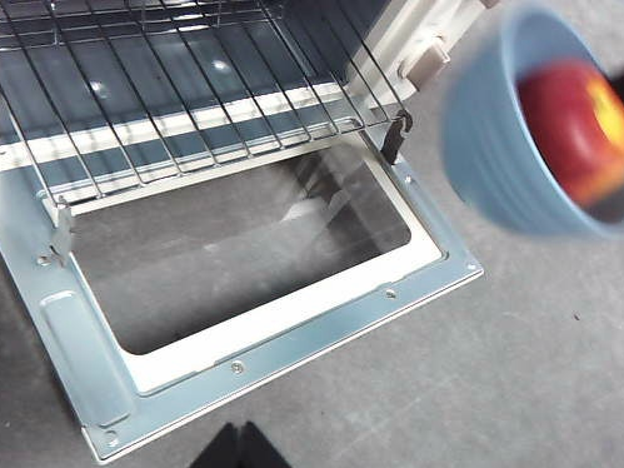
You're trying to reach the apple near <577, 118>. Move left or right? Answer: right
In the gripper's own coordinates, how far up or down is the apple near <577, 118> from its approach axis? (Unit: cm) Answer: 5.7 centimetres up
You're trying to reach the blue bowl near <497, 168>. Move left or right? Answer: right
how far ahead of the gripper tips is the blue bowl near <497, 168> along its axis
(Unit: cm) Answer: 17.4 centimetres
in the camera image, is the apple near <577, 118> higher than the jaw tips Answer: yes
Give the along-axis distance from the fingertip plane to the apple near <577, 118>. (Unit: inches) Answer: 7.2 inches
